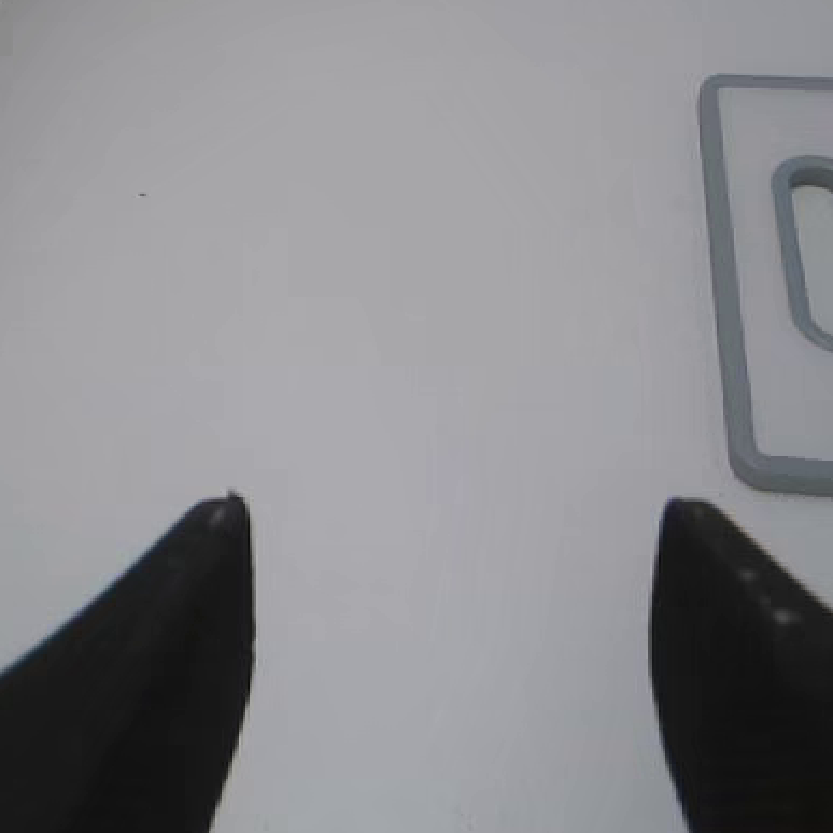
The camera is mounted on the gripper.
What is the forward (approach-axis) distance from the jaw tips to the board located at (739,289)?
31.0 cm
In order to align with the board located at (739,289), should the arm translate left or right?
Right
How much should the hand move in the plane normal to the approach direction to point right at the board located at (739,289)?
Right: 12.3 cm; down: 7.7 cm
